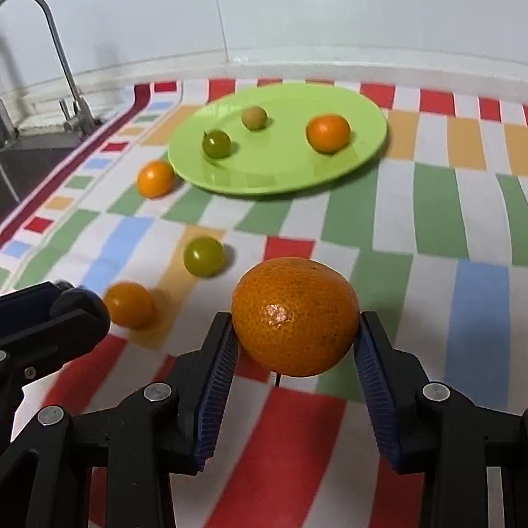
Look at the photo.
Which direction, left or right, must x grow across the image so that the large orange at column 295, row 309 gets a larger x than the sink tap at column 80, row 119?
Answer: right
A point further along the ray from the large orange at column 295, row 309 past the sink tap lies on which side of the sink tap, right or left?
Answer: left
With only the camera's flash lighting them and equally reflective surfaces, which should I tell someone will look brighter, the large orange at column 295, row 309 or the sink tap?
Answer: the large orange
To drag a selection box from the center of the large orange at column 295, row 309 to the center of the sink tap in top-origin pixel coordinates, would the y displacement be negative or positive?
Answer: negative
